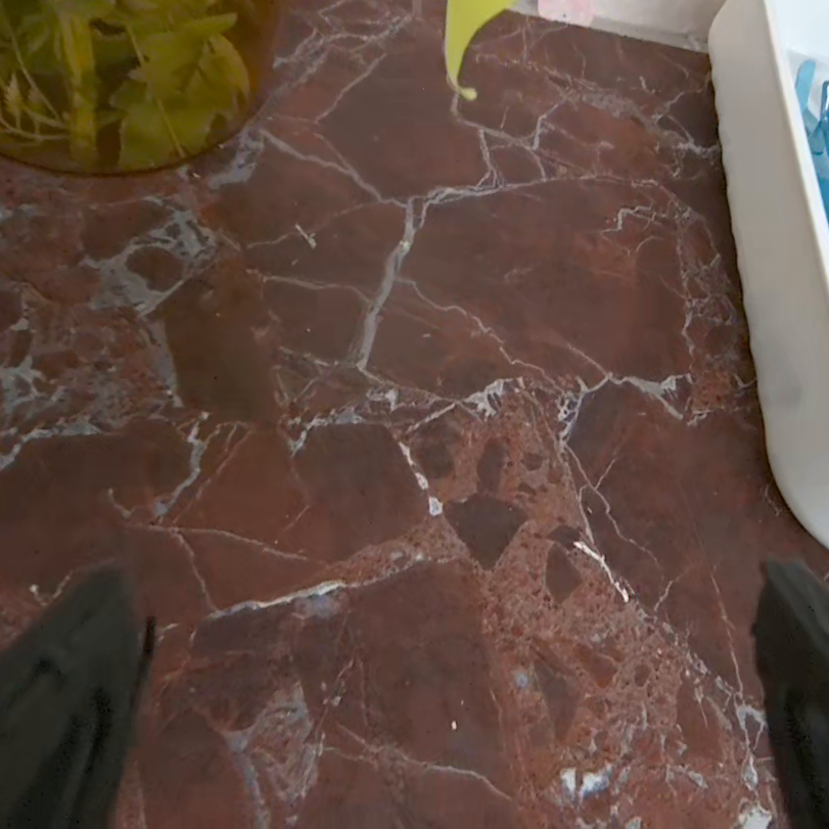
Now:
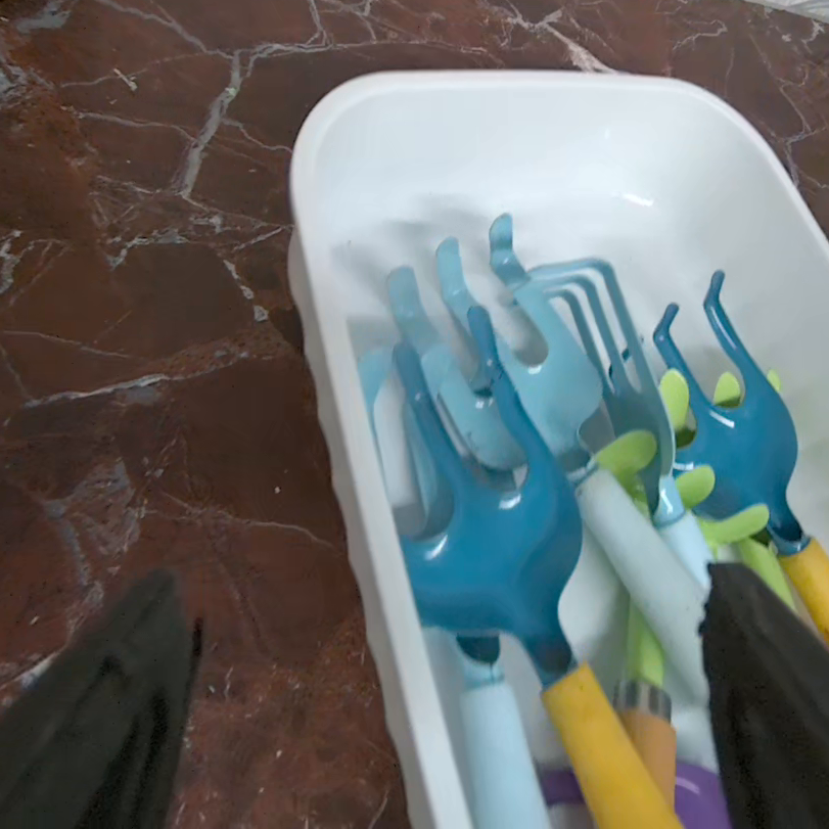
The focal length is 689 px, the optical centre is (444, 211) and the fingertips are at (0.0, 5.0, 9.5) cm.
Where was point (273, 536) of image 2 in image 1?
[450, 784]
